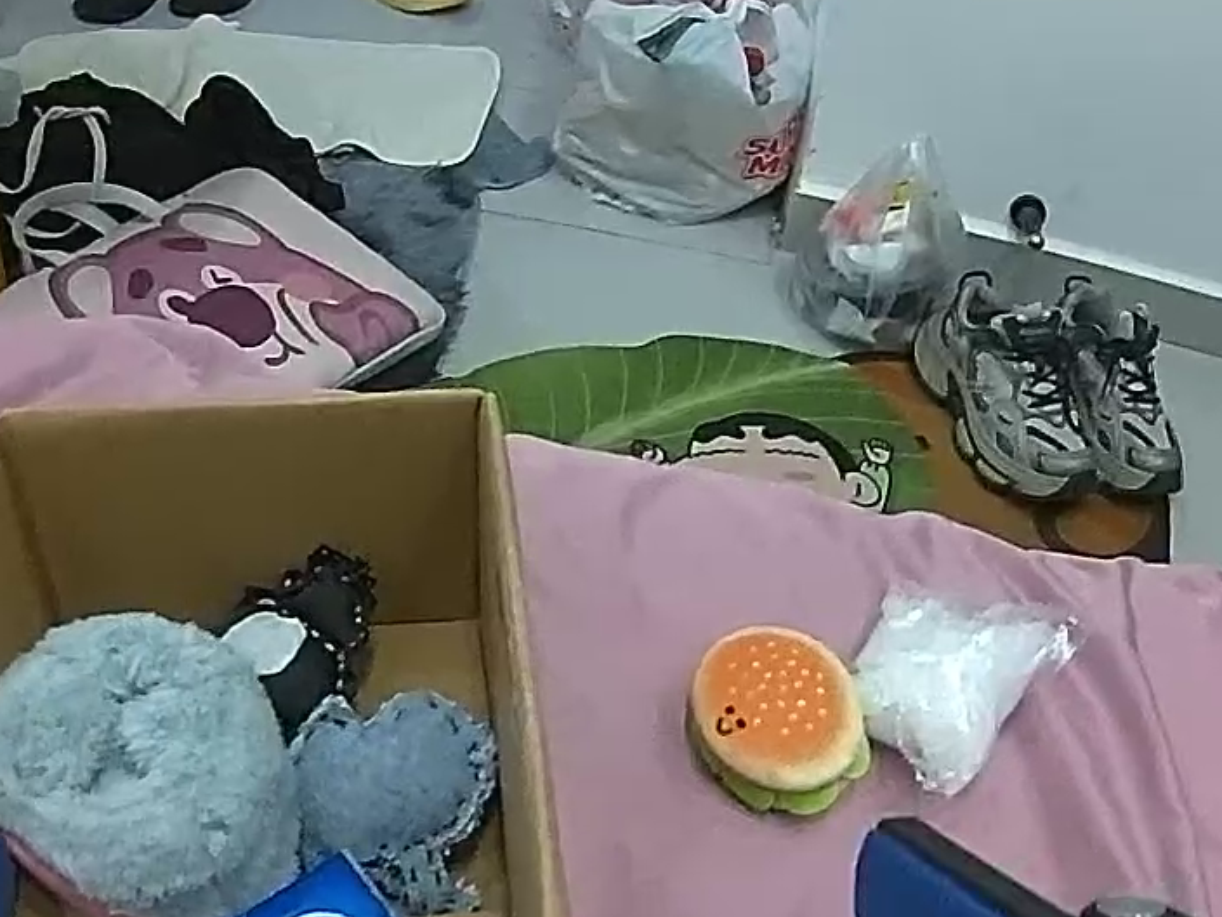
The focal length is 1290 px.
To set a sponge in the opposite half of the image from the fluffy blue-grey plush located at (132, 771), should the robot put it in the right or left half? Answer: Right
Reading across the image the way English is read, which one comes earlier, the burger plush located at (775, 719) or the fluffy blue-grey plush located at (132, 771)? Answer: The fluffy blue-grey plush
